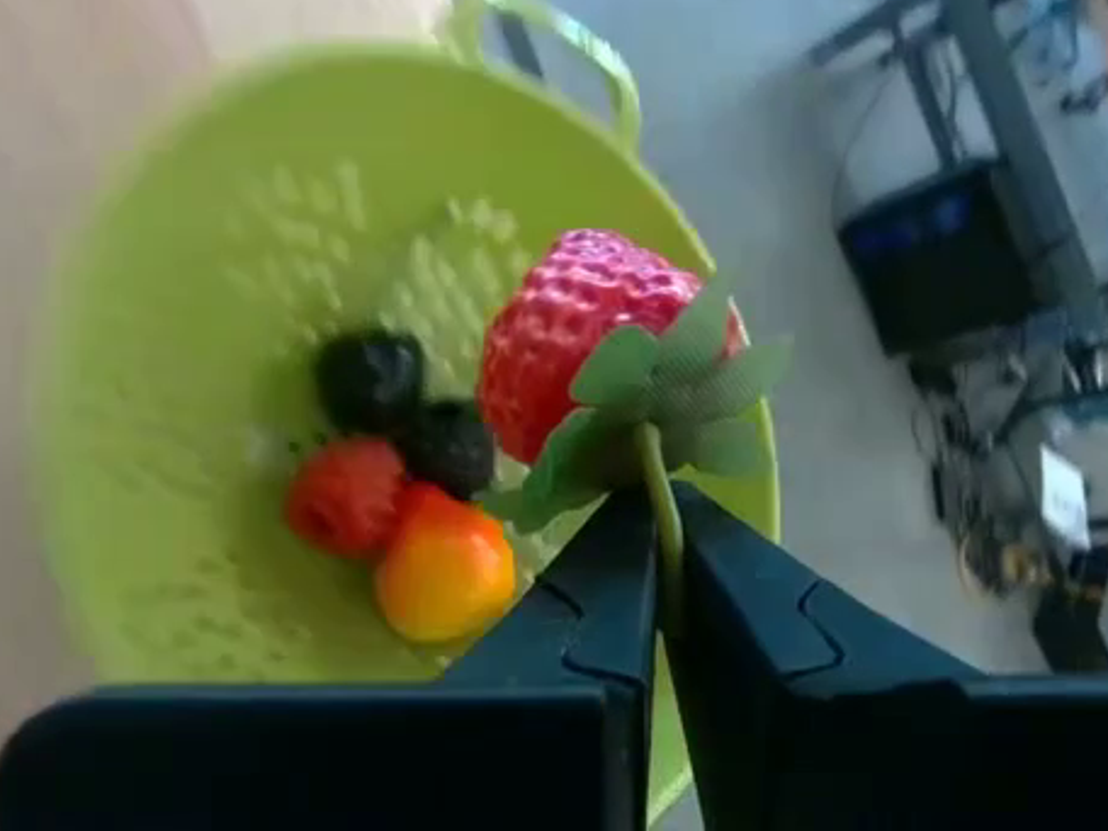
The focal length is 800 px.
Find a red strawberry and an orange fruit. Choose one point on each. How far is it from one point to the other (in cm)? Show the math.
Red strawberry: pixel (348, 482), depth ≈ 16.5 cm
Orange fruit: pixel (445, 567), depth ≈ 16.3 cm
Difference in the image plane ≈ 2.7 cm
Depth difference = 16.5 - 16.3 = 0.2 cm
Total distance = sqrt(difference in the image plane^2 + depth difference^2) = sqrt(2.7^2 + 0.2^2) = 2.7 cm
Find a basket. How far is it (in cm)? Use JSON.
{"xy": [353, 198], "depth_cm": 17.5}
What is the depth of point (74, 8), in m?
0.180
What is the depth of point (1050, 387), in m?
2.996
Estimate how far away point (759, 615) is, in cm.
7.0
